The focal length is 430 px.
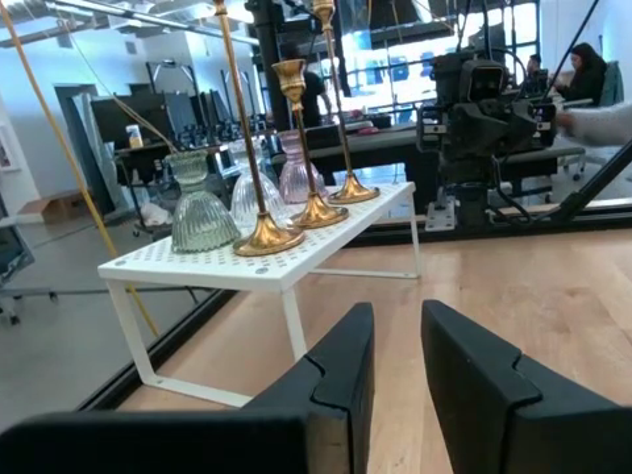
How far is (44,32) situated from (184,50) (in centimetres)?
139.3

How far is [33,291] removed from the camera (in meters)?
3.491

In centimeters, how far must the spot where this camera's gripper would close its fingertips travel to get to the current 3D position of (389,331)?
38.1

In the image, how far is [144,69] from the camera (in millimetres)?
5065

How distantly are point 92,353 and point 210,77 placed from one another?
12.341ft

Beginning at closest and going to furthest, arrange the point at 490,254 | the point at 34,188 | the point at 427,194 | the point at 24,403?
the point at 490,254 → the point at 427,194 → the point at 24,403 → the point at 34,188

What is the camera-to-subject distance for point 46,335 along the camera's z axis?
279.7 centimetres

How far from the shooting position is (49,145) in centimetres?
575.7

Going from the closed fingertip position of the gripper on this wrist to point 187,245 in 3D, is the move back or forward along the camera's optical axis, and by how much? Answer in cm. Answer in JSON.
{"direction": "forward", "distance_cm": 30.0}

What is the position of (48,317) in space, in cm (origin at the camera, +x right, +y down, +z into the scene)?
(-182.4, 55.6, 306.1)

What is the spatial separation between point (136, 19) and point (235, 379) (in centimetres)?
536.7

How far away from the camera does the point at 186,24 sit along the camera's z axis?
4906mm

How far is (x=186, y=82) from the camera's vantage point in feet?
16.540

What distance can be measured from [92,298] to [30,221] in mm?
3584

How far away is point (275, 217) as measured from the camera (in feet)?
1.615

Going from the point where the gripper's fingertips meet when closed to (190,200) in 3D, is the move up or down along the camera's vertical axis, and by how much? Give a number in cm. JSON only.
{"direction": "up", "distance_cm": 5.5}

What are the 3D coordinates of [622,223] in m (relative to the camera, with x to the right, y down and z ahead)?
(0.484, -0.022, 0.629)

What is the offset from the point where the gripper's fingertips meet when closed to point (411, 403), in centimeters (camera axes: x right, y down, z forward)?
(6.1, 12.1, 24.5)

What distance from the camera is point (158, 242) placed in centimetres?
46.9

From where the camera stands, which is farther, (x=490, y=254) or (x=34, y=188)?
(x=34, y=188)

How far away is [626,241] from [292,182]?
485 mm

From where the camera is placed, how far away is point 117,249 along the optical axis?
170.97 inches

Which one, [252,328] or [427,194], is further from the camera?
[427,194]

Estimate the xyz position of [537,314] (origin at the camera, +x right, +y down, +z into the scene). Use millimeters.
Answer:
(244, 85, 446)

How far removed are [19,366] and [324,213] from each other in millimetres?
2691

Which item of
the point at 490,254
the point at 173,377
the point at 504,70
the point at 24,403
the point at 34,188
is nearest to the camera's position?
the point at 173,377

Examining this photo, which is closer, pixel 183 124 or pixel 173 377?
pixel 173 377
